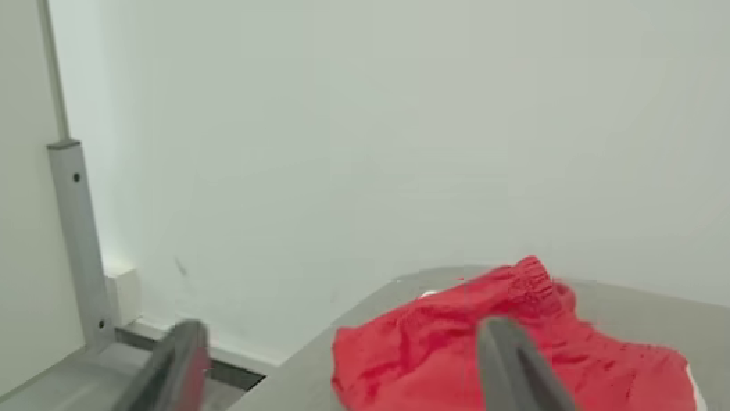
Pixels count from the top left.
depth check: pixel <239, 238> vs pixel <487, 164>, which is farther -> pixel <239, 238>
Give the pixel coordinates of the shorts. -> <415, 376>
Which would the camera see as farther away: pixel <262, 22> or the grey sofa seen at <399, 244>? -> no grey sofa in this image
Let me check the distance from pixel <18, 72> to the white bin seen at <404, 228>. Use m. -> no white bin visible
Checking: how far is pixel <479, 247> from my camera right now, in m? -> 0.756
